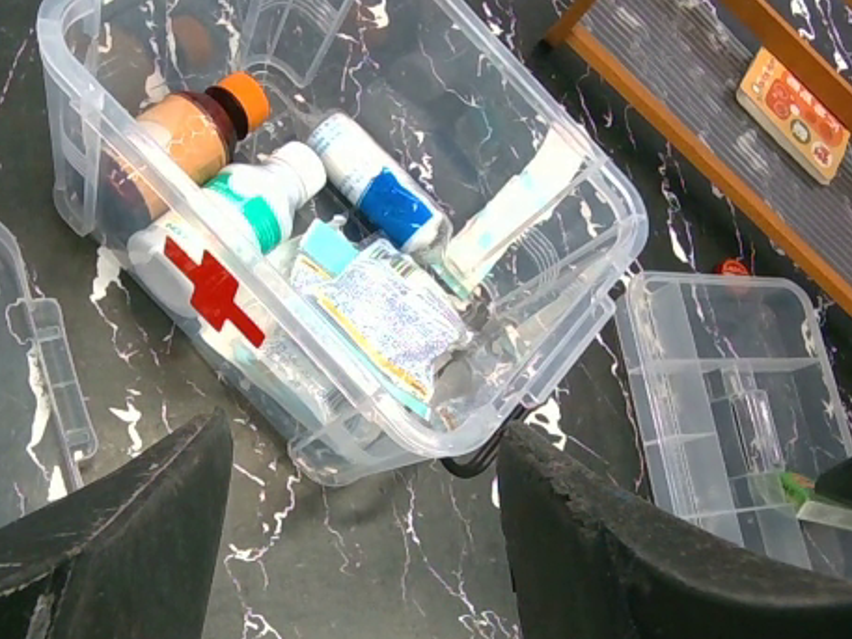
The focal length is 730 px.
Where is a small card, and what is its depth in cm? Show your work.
Location: (793, 112)
Edges: (746, 69), (840, 166)
Size in pixels = sqrt((840 - 746)^2 + (166 - 69)^2) = 135 px
Physical size ≈ 10.7 cm
Depth = focal length * physical size / size in pixels = 730 * 10.7 / 135 = 57.9 cm
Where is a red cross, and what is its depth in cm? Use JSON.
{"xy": [215, 287], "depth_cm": 29.1}
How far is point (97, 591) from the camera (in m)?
0.081
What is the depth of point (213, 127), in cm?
34.3
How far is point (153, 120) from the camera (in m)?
0.333
